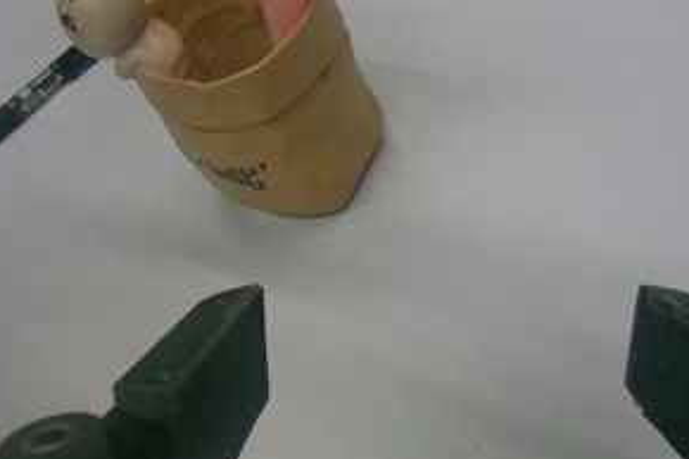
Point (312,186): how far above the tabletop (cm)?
It's 2.1 cm up.

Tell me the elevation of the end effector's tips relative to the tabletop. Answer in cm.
The tips are 6.4 cm up.

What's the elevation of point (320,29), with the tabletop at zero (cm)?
Its height is 6.9 cm.

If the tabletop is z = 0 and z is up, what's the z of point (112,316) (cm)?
It's 0.0 cm up.

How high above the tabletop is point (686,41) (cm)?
Its height is 0.0 cm.

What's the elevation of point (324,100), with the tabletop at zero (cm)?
It's 4.9 cm up.

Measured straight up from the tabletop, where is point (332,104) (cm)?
Its height is 4.5 cm.

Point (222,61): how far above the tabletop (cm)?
It's 4.2 cm up.

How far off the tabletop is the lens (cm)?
The camera is at 16.5 cm.

